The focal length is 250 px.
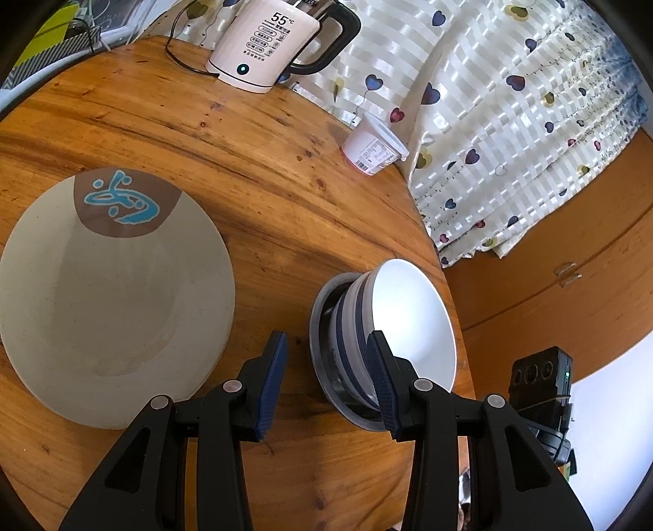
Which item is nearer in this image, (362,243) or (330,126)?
(362,243)

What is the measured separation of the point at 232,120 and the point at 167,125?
0.099m

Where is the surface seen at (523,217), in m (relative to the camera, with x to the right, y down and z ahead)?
(0.806, -0.227, 0.761)

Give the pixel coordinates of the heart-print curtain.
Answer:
(510, 102)

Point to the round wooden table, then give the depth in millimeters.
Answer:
(253, 163), 257 millimeters

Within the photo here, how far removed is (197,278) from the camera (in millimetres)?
129

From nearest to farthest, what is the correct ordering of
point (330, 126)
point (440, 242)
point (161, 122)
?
point (161, 122) → point (330, 126) → point (440, 242)

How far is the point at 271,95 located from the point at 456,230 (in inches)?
34.60

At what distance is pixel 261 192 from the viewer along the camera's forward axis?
243 mm

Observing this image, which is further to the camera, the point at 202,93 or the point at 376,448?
the point at 202,93

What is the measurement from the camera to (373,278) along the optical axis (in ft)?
0.511

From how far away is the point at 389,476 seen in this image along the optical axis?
173 mm

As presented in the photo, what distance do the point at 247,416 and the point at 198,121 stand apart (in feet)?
0.996

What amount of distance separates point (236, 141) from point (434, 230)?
0.950m

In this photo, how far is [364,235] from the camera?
33.5 cm

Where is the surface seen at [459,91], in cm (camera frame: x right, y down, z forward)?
(33.5, -45.4, 43.1)

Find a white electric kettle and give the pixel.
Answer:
(269, 41)

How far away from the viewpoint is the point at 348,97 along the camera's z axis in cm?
53.5

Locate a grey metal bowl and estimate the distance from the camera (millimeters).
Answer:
(323, 360), 147 millimeters

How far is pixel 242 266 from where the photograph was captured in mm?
189

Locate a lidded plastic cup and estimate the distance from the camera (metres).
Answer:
(374, 147), 0.401 metres

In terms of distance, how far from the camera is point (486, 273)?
94.3cm
